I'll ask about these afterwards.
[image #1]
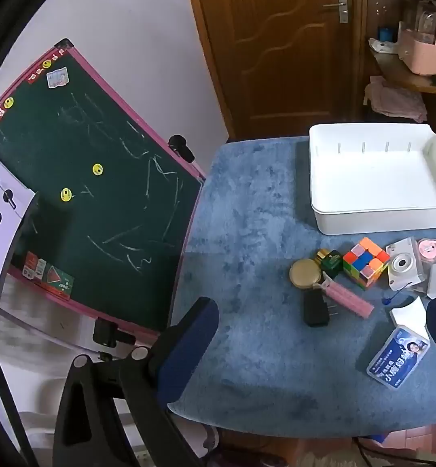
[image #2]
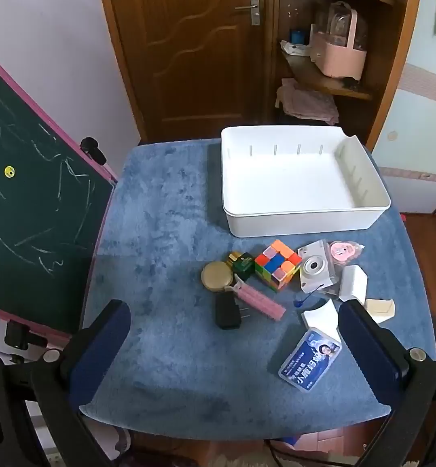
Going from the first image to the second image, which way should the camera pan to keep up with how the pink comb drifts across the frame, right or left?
left
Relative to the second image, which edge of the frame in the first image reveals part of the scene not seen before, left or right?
left
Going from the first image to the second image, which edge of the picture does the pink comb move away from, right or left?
right
